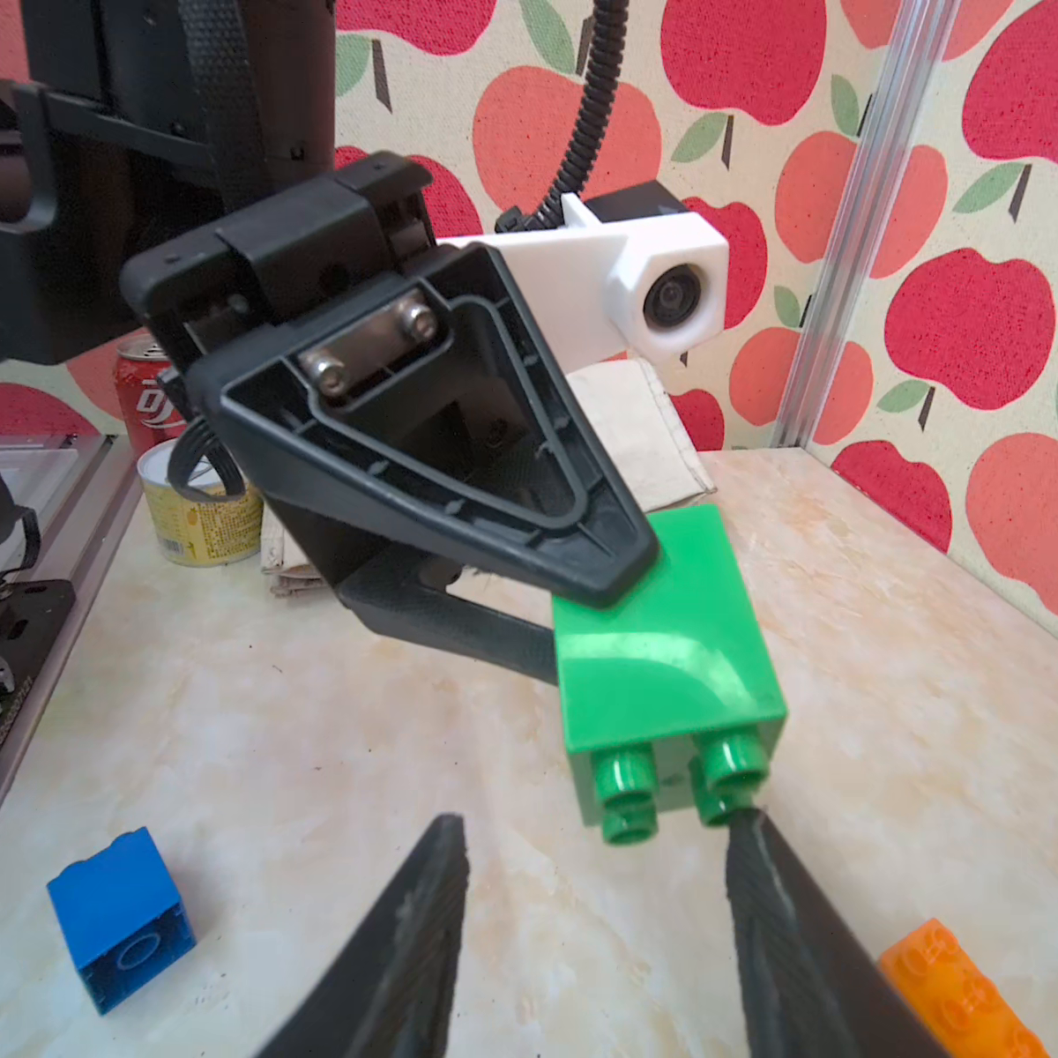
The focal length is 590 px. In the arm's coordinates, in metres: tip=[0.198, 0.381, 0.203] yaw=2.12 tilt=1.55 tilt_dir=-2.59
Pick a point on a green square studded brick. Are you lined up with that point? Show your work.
Green square studded brick: pixel (666, 674)
Spot straight below the gripper: (594, 848)
Gap right in the image: about 0.007 m
Gap up in the image: about 0.009 m
Image right, in the arm's axes = (cos(yaw), sin(yaw)) = (cos(2.12), sin(2.12)) = (-0.522, 0.853)
Image up, in the arm's axes = (-sin(yaw), cos(yaw)) = (-0.853, -0.522)
Move = gap right * image right + gap up * image up = 0.007 * (-0.522, 0.853) + 0.009 * (-0.853, -0.522) = (-0.011, 0.001) m
New position = tip + move = (0.198, 0.381) + (-0.011, 0.001) = (0.187, 0.382) m
Length of the move = sqrt((-0.011)^2 + 0.001^2) = 0.011 m
Lined up (within 0.02 m)? 0.011 < 0.02, so yes
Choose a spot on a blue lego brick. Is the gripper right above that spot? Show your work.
Blue lego brick: pixel (114, 894)
Spot straight below the gripper: (594, 848)
Gap right in the image: about -0.156 m
Gap up in the image: about 0.070 m (as if seen from straight overhead; perspective puts the point's pixel below the landing spot)
Image right, in the arm's axes = (cos(yaw), sin(yaw)) = (cos(2.12), sin(2.12)) = (-0.522, 0.853)
Image up, in the arm's axes = (-sin(yaw), cos(yaw)) = (-0.853, -0.522)
Move = gap right * image right + gap up * image up = -0.156 * (-0.522, 0.853) + 0.070 * (-0.853, -0.522) = (0.022, -0.170) m
New position = tip + move = (0.198, 0.381) + (0.022, -0.170) = (0.220, 0.211) m
Length of the move = sqrt(0.022^2 + (-0.170)^2) = 0.171 m
Lined up (within 0.02 m)? 0.171 >= 0.02, so no
